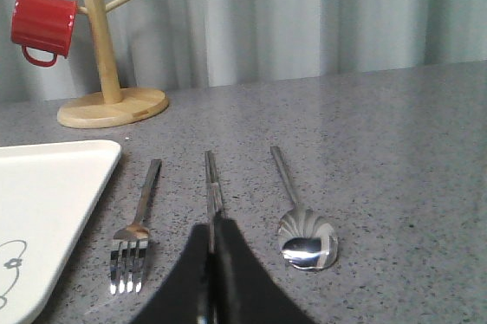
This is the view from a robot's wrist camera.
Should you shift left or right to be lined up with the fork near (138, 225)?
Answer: Confirmed: left.
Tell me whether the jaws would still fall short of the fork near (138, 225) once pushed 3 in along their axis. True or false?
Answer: True
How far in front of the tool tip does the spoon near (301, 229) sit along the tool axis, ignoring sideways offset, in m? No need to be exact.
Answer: Still 0.14 m.
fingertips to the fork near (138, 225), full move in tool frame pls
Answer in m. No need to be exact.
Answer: Go 0.05 m left, 0.09 m down and 0.15 m forward.
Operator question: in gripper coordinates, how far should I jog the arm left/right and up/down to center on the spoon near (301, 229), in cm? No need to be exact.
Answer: You'd move 6 cm right and 8 cm down.
